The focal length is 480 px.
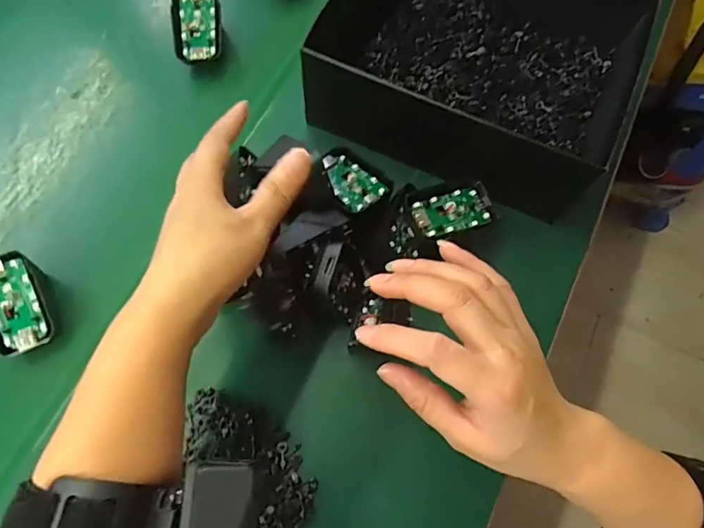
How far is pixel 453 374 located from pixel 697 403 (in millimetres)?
1040

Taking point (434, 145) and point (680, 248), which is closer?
point (434, 145)

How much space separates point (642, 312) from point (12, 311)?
1.149m

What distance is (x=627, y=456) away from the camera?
27.5 cm

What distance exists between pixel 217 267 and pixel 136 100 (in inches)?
11.12

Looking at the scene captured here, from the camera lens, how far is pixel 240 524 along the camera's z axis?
0.670ft

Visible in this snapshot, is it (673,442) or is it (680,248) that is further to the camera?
(680,248)

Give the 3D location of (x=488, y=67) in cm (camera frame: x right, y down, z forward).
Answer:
(12.2, -17.7, 43.4)

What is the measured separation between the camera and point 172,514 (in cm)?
20.3

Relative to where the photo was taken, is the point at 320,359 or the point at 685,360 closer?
the point at 320,359

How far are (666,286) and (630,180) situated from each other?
26.5cm

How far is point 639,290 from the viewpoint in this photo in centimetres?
109.3

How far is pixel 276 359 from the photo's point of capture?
1.177 ft

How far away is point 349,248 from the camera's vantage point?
35.7 cm

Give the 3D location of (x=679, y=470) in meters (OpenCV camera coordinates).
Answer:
(0.191, 0.120, 0.283)

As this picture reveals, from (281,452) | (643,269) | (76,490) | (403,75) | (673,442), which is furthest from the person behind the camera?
(643,269)

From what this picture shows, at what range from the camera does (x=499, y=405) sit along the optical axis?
9.60 inches

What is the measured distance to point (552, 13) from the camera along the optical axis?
43.2 cm

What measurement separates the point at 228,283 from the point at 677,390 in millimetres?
1099

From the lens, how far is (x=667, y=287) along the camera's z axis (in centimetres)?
108.4

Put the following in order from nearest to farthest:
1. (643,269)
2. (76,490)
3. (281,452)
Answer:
(76,490) < (281,452) < (643,269)

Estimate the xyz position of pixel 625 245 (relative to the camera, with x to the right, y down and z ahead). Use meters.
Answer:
(0.629, -0.043, 1.117)

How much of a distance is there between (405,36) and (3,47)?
1.251 ft
